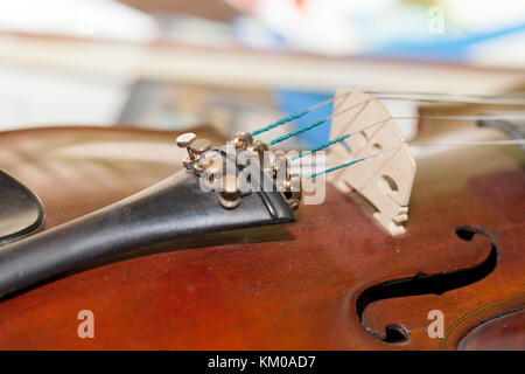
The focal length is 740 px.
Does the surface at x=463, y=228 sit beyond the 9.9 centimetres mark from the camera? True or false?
True.
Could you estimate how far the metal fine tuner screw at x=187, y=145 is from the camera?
17.2 centimetres.
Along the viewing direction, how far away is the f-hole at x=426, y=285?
18.4 centimetres.
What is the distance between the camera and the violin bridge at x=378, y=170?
19.3 centimetres.
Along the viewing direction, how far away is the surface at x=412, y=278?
18.1 centimetres.
